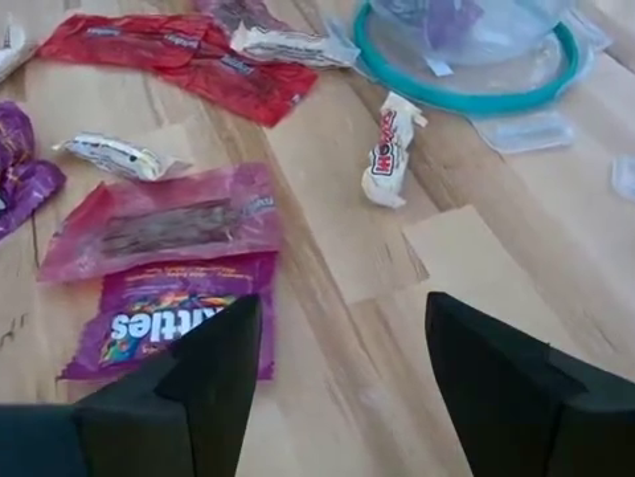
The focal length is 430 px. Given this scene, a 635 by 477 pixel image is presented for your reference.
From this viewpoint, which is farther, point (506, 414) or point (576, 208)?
point (576, 208)

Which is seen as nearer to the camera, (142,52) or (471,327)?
(471,327)

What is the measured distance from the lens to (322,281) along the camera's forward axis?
20.2 cm

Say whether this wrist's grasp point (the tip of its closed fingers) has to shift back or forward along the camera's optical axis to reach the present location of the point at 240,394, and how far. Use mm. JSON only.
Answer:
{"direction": "back", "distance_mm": 26}

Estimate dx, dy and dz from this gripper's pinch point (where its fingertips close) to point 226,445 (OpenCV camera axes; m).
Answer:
(-0.024, 0.018, -0.034)

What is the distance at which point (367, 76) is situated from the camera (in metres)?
0.287

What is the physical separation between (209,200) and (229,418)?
152mm

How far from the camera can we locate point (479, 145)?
259 mm

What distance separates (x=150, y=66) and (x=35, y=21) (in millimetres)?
123

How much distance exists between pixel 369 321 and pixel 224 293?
65 millimetres

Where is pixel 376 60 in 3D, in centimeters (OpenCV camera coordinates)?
(3.9, -11.8, 28.4)

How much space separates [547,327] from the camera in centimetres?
19.3

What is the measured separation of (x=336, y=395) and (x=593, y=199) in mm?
178

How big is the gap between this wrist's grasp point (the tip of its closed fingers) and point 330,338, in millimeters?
81

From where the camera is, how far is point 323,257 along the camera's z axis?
21.0 centimetres

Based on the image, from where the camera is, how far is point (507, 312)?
0.197 metres

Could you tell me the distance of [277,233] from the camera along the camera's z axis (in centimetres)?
20.6

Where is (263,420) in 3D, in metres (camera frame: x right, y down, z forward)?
(-0.021, 0.071, 0.166)

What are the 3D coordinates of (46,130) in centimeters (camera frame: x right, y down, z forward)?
(-16.2, -6.5, 25.0)

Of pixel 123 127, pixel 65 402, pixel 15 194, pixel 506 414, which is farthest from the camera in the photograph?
pixel 123 127

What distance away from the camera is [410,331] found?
0.621ft

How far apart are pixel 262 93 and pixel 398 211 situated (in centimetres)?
11.9

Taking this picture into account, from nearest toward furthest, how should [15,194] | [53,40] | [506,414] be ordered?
[506,414]
[15,194]
[53,40]

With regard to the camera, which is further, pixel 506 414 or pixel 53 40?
pixel 53 40

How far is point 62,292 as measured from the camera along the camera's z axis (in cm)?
19.3

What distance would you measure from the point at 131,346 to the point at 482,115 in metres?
0.238

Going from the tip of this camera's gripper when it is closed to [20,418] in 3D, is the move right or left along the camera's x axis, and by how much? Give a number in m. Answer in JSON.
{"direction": "left", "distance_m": 0.031}
